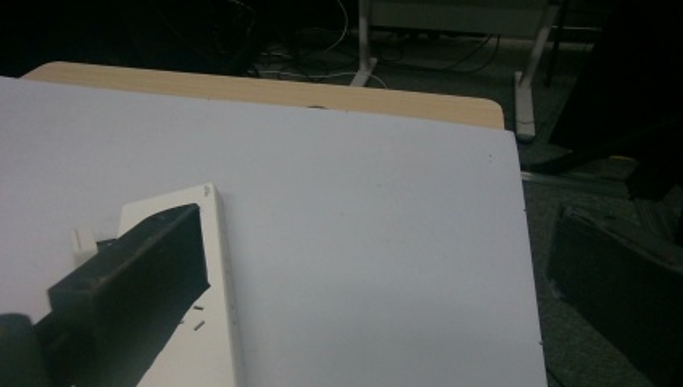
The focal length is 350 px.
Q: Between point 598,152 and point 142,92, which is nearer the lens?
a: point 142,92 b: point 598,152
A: a
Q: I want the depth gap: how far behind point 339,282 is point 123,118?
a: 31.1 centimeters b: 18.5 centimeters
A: b
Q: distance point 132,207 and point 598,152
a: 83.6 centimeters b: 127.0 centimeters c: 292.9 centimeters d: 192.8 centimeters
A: b
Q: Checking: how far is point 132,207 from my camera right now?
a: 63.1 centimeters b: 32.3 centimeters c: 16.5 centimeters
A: b
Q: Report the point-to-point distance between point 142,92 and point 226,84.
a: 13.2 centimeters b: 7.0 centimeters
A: a
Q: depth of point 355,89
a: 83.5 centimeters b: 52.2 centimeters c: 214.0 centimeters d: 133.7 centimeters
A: b
